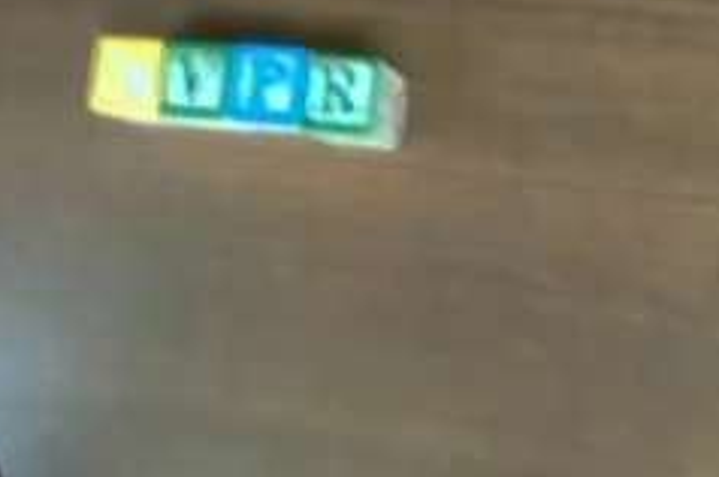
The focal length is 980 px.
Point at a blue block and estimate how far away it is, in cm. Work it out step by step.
Position in the image: (267, 64)
Edges: (265, 126), (271, 47)
Apparent span = √((271 − 265)² + (126 − 47)²) = 79 px
Real span ≈ 3.0 cm
Depth = focal length × real span ÷ apparent span = 980 × 3.0 ÷ 79 = 37.2 cm
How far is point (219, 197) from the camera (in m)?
0.408
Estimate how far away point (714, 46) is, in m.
0.373
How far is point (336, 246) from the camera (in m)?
0.394
